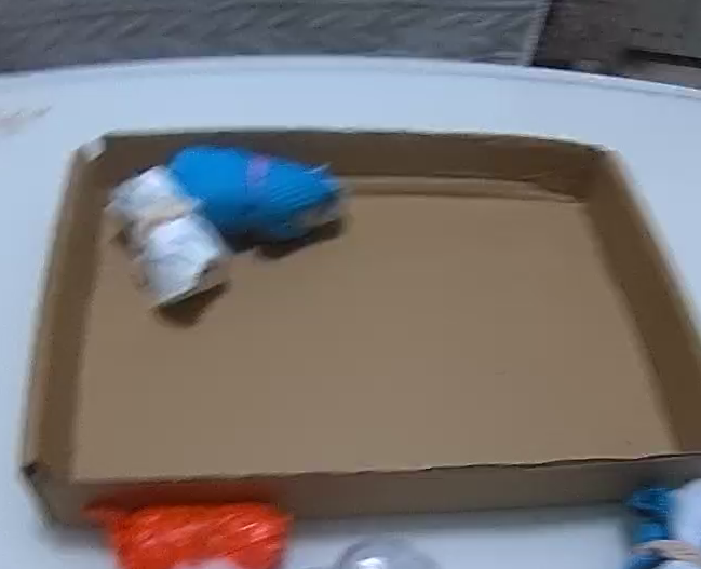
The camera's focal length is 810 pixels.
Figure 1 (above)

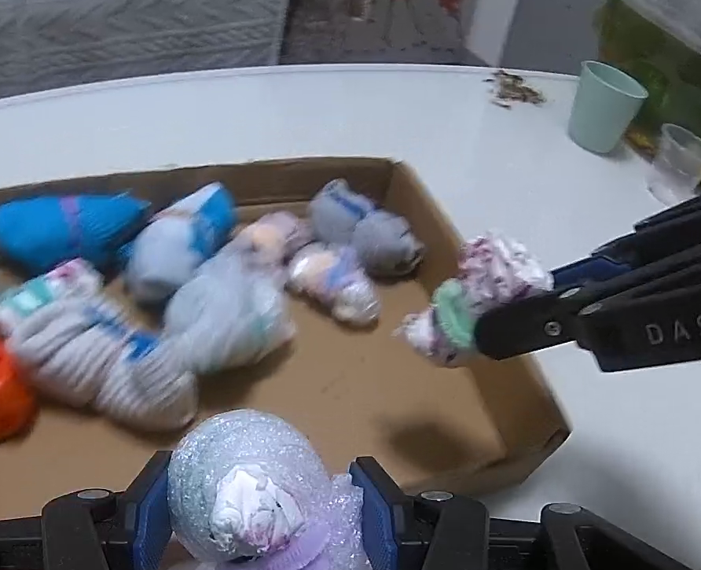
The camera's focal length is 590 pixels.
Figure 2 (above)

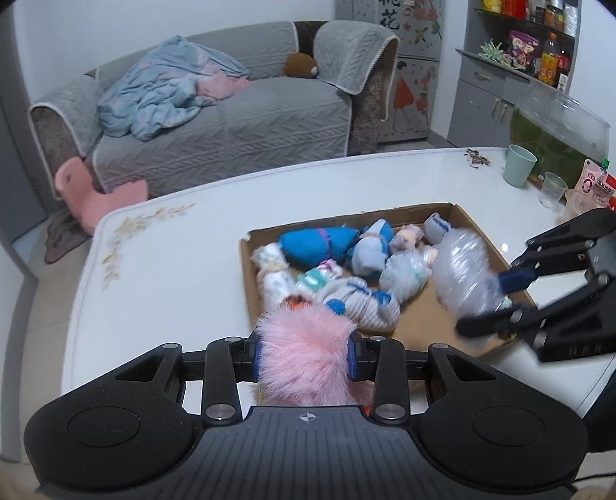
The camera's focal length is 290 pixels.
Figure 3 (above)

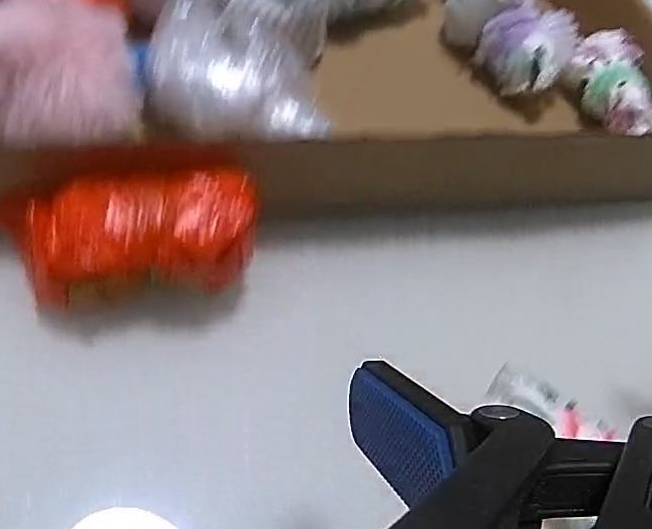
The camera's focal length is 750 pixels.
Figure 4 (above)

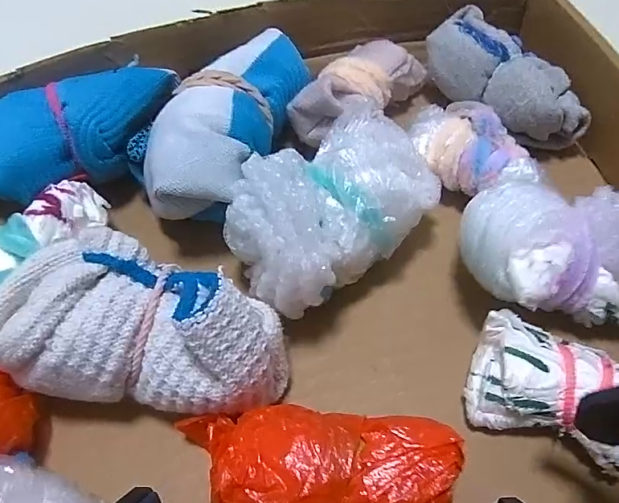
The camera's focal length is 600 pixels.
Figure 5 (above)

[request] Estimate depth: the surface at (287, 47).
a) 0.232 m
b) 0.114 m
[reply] a) 0.232 m
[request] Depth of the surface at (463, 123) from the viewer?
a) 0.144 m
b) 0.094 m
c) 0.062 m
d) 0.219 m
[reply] d) 0.219 m
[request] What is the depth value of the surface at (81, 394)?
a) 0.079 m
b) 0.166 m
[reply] b) 0.166 m
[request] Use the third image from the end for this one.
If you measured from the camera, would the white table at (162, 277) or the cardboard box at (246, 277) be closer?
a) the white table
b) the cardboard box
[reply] b) the cardboard box
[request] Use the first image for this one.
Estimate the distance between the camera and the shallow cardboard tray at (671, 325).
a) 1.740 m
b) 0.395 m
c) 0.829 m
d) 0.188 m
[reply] b) 0.395 m
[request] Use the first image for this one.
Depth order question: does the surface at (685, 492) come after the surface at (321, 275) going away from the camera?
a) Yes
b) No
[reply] b) No
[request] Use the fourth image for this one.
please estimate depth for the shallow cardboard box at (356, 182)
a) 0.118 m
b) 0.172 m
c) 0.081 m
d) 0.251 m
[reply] d) 0.251 m
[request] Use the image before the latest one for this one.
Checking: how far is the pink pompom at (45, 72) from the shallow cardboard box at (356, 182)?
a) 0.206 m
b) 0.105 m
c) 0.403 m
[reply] b) 0.105 m
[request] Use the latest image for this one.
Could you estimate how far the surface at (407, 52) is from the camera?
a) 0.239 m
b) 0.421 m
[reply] a) 0.239 m
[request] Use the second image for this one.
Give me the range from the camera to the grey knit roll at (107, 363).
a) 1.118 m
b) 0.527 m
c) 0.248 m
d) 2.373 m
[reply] c) 0.248 m
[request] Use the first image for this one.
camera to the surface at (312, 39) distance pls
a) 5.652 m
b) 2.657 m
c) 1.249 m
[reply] c) 1.249 m
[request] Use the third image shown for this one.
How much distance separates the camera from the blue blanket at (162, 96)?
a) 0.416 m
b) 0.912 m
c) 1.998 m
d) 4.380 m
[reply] b) 0.912 m
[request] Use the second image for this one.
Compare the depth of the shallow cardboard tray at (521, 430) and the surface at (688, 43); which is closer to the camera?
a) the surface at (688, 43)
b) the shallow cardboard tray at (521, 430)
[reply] b) the shallow cardboard tray at (521, 430)
